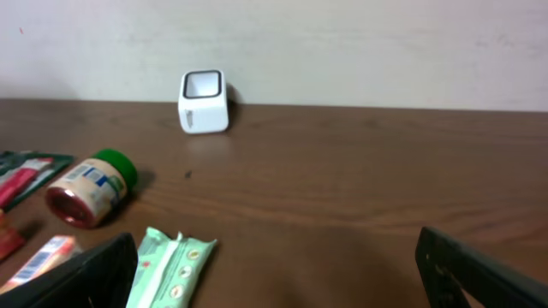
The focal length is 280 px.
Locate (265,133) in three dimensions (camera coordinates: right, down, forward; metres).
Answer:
(-0.010, -0.037, 0.519)

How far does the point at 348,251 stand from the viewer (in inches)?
11.66

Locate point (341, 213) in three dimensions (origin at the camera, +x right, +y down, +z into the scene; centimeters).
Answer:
(8.6, 7.5, 34.2)

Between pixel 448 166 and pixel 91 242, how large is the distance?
49.1 cm

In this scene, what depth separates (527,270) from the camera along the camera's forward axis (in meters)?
0.269

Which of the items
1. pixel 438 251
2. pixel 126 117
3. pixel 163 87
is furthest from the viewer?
pixel 163 87

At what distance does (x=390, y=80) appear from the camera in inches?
22.15

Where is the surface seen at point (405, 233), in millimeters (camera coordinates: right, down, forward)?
(151, 92, 311)

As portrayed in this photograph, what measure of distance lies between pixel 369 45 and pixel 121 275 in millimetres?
562

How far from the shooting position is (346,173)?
40.9cm

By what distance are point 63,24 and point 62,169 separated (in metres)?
0.373

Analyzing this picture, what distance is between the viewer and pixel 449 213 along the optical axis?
1.099 feet

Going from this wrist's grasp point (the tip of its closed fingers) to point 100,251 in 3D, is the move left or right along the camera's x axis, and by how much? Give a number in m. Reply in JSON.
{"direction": "left", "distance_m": 0.047}

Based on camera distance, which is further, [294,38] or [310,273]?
[294,38]

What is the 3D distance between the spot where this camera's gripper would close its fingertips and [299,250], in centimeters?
21.9

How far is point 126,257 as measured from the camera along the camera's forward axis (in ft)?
0.290

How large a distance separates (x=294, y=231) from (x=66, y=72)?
2.279 feet

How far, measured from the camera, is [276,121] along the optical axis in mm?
558

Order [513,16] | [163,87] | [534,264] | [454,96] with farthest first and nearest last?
[163,87] → [454,96] → [513,16] → [534,264]

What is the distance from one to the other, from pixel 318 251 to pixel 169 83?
521mm

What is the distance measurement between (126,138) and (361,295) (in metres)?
0.476

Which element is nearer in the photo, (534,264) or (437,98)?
(534,264)

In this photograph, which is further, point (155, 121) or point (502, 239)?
point (155, 121)

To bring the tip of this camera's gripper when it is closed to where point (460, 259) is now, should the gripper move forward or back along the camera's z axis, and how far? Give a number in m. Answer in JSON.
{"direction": "back", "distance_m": 0.021}

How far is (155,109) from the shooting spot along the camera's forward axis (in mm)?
631

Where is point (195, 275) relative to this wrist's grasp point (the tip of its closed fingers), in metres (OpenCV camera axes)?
(-0.071, 0.080, 0.165)

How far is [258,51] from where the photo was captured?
57.4cm
